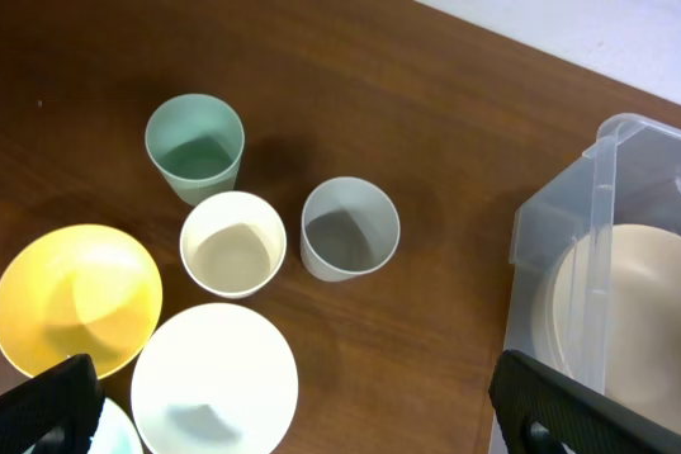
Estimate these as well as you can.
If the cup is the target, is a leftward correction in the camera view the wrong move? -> yes
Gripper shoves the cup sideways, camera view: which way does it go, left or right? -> right
